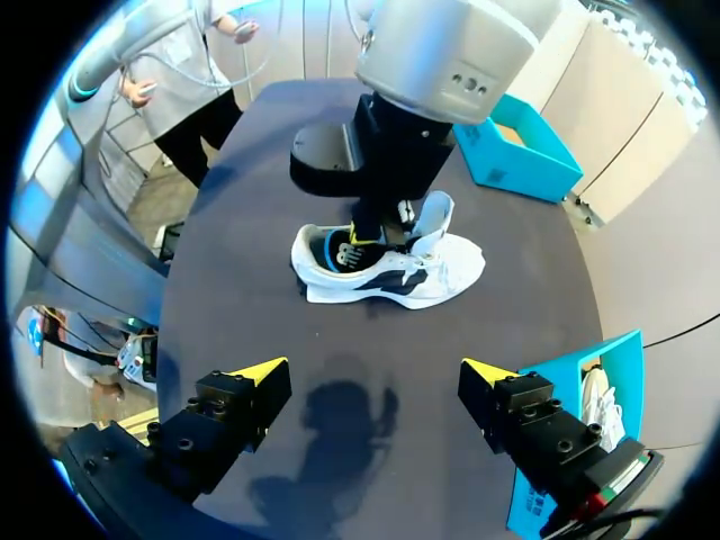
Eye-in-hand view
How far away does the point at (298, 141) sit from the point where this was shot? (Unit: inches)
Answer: 6.0
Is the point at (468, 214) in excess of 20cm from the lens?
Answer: yes
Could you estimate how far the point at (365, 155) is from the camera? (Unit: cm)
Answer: 14.9
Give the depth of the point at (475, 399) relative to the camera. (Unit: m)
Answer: 0.094
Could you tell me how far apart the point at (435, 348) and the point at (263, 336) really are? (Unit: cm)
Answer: 26.1
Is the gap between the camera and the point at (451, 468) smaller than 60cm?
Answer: yes
